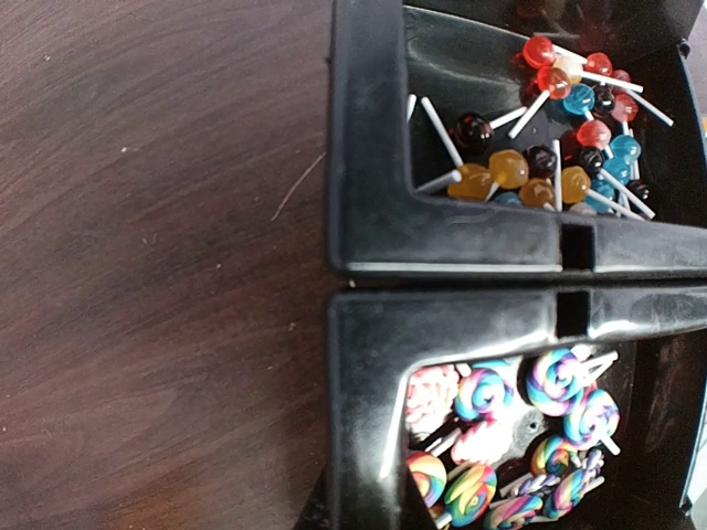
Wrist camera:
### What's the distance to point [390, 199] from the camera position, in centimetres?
5 centimetres

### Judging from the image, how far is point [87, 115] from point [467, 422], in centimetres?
26 centimetres

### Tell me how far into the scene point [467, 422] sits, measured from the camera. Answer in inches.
5 inches

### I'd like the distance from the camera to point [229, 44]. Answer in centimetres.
19 centimetres

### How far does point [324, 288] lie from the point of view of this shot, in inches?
8 inches

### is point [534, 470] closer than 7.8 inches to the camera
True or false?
true

